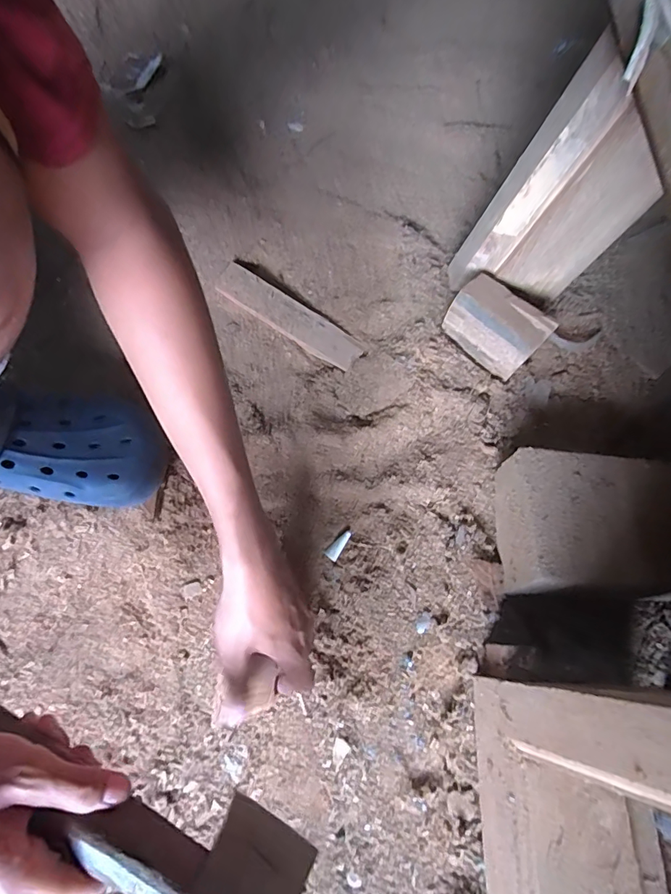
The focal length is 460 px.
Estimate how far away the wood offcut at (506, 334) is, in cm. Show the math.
Endpoints: (456, 294), (533, 354)
Actual span ≈ 11.0 cm
Span in the image = √((533 − 456)² + (354 − 294)²) = 98 px
Distance = focal length × actual span / span in the image = 460 × 11.0 / 98 = 51.6 cm
